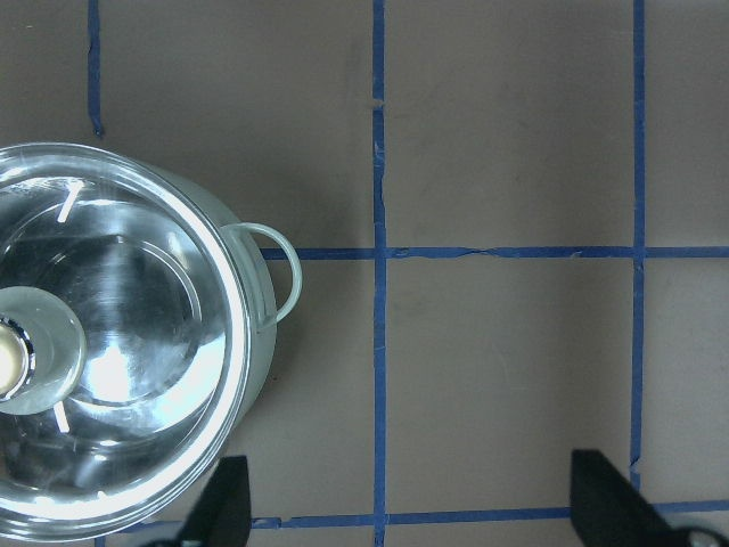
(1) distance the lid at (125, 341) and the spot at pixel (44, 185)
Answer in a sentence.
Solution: The distance is about 0.13 m.
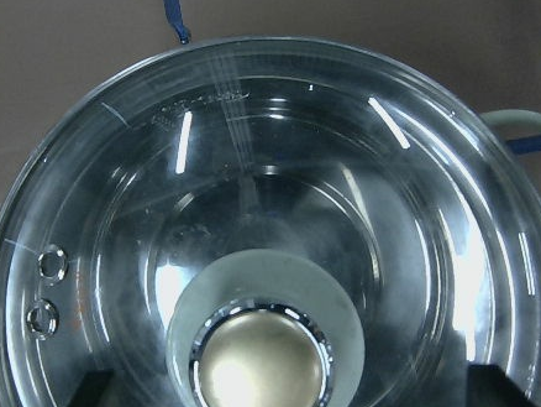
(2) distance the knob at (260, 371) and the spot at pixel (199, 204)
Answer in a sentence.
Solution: The distance is about 0.16 m.
